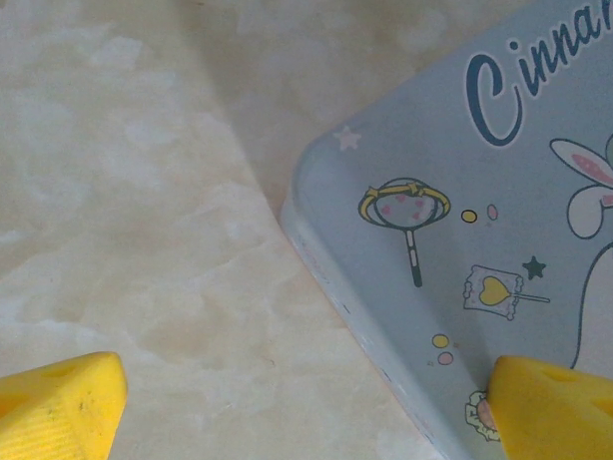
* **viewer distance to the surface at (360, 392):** 16 cm
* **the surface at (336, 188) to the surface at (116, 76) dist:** 12 cm
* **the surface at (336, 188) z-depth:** 9 cm
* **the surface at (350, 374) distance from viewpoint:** 16 cm
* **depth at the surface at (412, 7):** 18 cm
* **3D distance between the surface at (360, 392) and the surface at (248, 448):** 5 cm
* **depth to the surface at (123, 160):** 16 cm
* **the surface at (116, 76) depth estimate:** 16 cm
